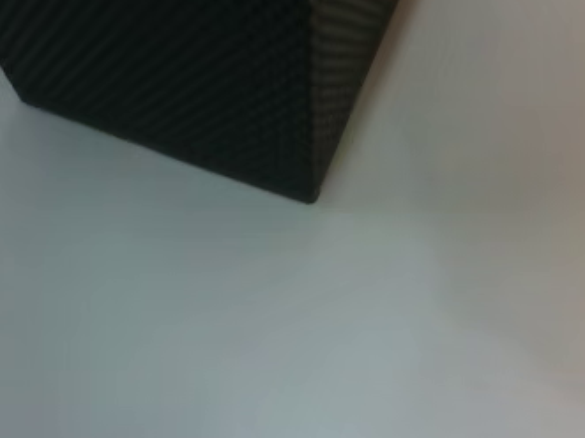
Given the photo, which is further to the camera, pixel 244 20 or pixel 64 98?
pixel 64 98

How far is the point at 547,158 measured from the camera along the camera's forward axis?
0.753 feet

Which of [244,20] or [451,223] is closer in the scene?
[244,20]

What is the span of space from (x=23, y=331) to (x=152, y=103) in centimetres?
5.5

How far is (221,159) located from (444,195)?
4.8 cm

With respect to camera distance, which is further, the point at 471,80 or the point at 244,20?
the point at 471,80

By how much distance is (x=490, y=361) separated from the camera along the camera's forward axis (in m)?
0.21

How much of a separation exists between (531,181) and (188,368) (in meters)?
0.08

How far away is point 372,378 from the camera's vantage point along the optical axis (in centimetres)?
21.4

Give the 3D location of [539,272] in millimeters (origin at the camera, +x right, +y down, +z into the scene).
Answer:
(50, 11, 221)

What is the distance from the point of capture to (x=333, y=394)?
0.700 ft

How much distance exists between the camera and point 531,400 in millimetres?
212

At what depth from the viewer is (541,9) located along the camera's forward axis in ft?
0.79

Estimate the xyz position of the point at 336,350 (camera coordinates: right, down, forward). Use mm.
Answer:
(9, 27, 216)

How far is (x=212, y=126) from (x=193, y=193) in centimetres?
2.6

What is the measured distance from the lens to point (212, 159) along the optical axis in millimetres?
225

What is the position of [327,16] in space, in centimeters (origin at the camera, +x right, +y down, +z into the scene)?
(0.5, -3.2, 16.7)

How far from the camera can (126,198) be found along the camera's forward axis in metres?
0.23

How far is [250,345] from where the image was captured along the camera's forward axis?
0.22 m

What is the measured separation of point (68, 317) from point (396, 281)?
0.225 ft

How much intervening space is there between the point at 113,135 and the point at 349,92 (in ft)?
0.17
